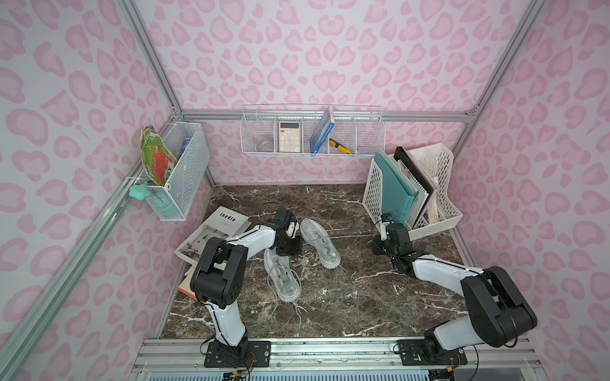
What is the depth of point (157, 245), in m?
0.868
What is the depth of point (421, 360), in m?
0.732
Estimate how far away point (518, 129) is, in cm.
80.2
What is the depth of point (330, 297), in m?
0.865
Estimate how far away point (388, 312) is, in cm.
83.5
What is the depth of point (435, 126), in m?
1.035
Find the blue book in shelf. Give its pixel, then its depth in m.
(323, 130), 0.903 m
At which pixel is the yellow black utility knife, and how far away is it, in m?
(342, 148), 0.991 m
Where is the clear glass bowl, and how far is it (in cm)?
(264, 146), 95.8 cm
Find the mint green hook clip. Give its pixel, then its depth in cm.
(140, 192), 63.9 cm
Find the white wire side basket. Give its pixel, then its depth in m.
(174, 201), 0.745 m
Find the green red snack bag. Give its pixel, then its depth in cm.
(158, 159), 76.6 cm
